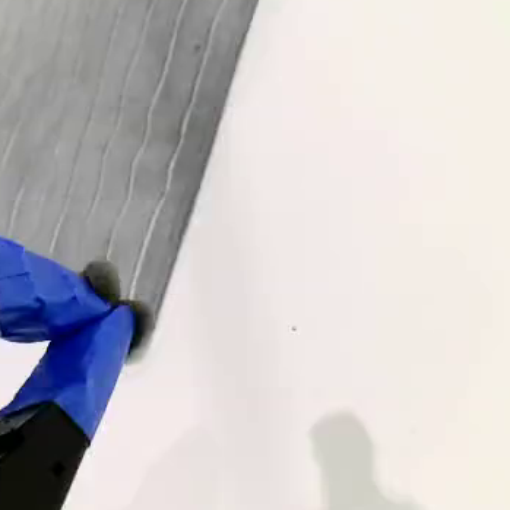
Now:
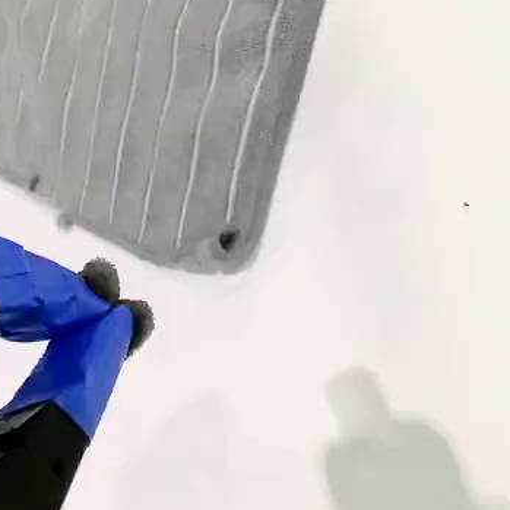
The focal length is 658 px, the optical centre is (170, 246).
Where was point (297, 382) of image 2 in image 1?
[171, 467]
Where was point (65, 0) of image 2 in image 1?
[30, 108]
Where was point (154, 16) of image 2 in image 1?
[96, 134]
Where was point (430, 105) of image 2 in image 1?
[285, 240]
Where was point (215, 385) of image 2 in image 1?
[109, 464]
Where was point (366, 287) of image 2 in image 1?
[229, 387]
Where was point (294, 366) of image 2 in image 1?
[171, 452]
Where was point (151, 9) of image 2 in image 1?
[94, 127]
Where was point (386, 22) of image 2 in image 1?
[261, 167]
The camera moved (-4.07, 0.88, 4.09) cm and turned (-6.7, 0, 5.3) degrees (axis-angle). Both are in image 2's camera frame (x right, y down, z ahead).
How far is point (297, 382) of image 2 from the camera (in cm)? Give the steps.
In image 1: (171, 467)
Lens distortion: small
Without the rotation = (171, 467) rotated by (6.7, 0, -5.3) degrees = (187, 383)
Parallax in x = 187 − 297 = -110 px
Pixels from centre = 187 − 170 = 17 px
Depth = (focal length × move right − pixels from centre × move ahead) / parallax = (658 × (-4.07) − 17 × 4.09) / (-110) = (-2678.06 − 69.53) / (-110) = -2747.59 / (-110) = 25.0 cm
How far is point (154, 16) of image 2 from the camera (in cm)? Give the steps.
In image 1: (96, 134)
Lens distortion: small
Without the rotation = (96, 134) rotated by (6.7, 0, -5.3) degrees = (80, 61)
Parallax in x = 80 − 154 = -74 px
Pixels from centre = 80 − 170 = -90 px
Depth = (focal length × move right − pixels from centre × move ahead) / parallax = (658 × (-4.07) − (-90) × 4.09) / (-74) = (-2678.06 − (-368.1)) / (-74) = -2309.96 / (-74) = 31.2 cm
